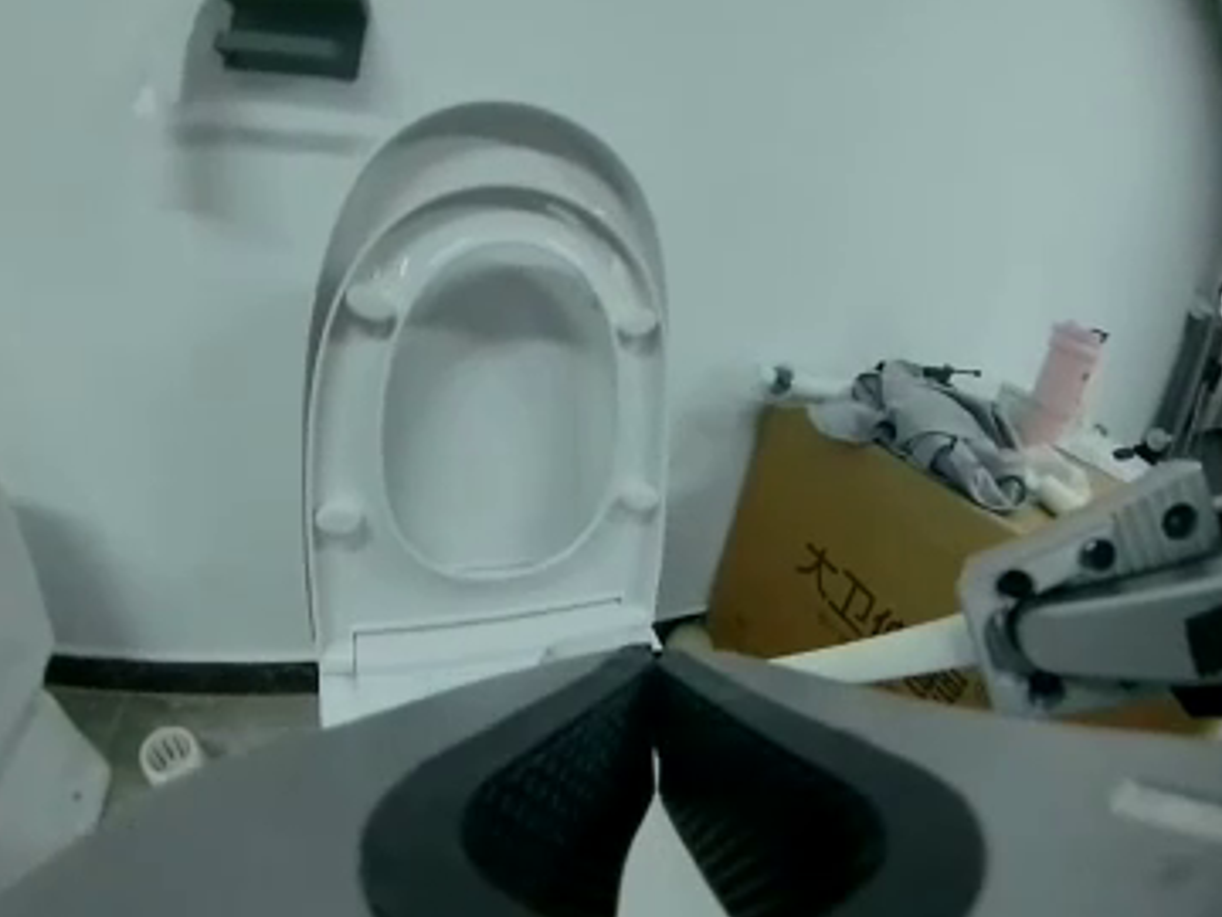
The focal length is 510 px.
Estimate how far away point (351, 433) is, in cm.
41.5
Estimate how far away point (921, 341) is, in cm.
103.9
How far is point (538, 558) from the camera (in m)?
0.57
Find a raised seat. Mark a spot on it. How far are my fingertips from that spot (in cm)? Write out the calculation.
Where the fingertips would meet: at (668, 635), depth: about 11.0 cm
Raised seat: at (493, 395), depth: about 53.1 cm
Ahead = object depth - fingertip depth = 53.1 - 11.0 = 42.1 cm
Right of the fingertips: about -15.5 cm
Down from the fingertips: about -5.8 cm
Total distance = sqrt(ahead^2 + right^2 + down^2) = sqrt(42.1^2 + (-15.5)^2 + (-5.8)^2) = 45.2 cm
